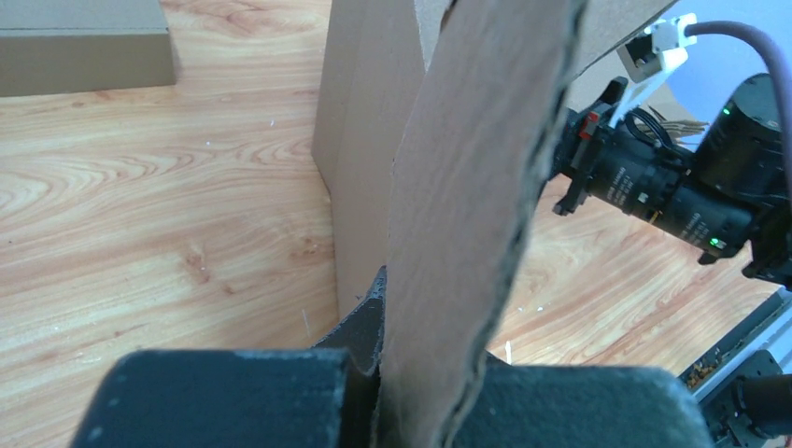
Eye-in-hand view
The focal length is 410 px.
**How close are the fingertips to the cardboard at [80, 46], distance-wise (cm)? No need to be exact.**
33 cm

